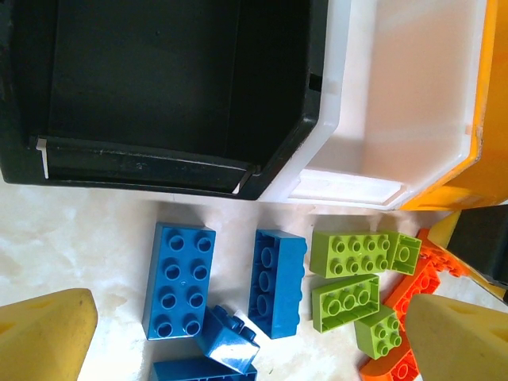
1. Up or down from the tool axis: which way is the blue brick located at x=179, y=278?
down
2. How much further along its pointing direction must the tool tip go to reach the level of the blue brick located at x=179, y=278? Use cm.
6.8 centimeters
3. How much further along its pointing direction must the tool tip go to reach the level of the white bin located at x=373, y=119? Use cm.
18.1 centimeters
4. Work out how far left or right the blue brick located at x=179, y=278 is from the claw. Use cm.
4.0 centimeters left
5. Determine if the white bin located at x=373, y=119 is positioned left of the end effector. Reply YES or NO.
NO
